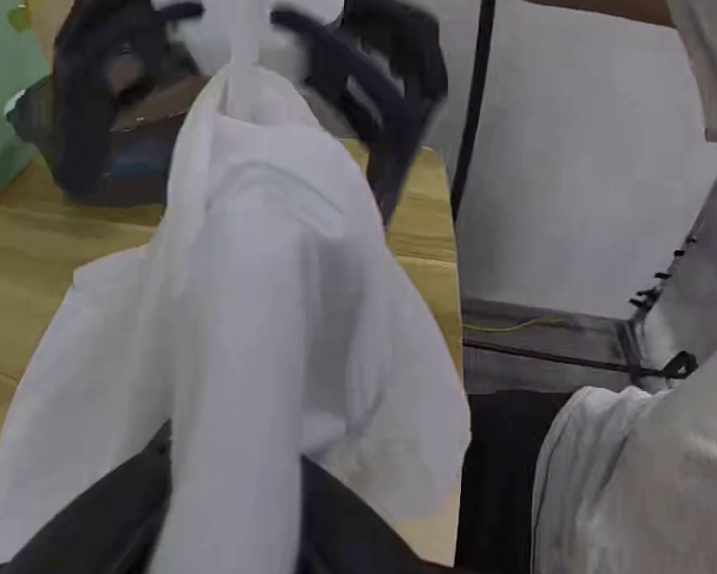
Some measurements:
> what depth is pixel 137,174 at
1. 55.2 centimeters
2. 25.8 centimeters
1
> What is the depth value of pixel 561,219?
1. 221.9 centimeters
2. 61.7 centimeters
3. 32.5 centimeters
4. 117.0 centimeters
4
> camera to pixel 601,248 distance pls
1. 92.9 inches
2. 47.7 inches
2
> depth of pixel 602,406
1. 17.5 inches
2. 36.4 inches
1
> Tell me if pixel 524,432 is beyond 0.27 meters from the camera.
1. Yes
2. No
1
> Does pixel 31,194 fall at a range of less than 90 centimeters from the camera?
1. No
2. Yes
2
